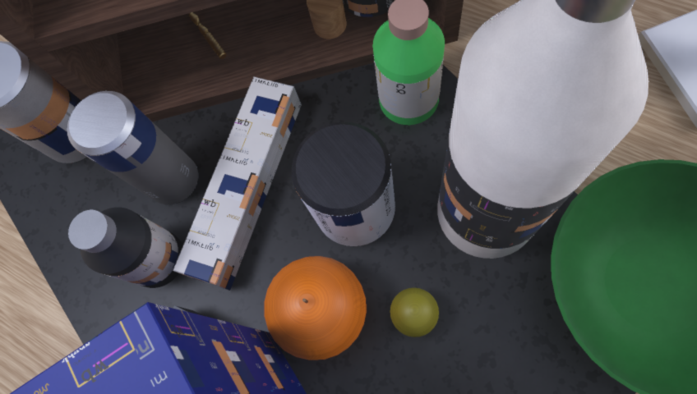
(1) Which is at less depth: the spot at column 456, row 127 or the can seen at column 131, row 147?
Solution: the spot at column 456, row 127
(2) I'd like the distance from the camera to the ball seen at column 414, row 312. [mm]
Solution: 419 millimeters
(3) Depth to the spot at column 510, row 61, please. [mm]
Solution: 228 millimeters
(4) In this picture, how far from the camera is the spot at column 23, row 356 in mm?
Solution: 486 millimeters
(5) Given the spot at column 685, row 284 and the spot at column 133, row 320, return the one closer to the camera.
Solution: the spot at column 133, row 320
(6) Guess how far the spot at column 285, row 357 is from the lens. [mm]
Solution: 458 millimeters
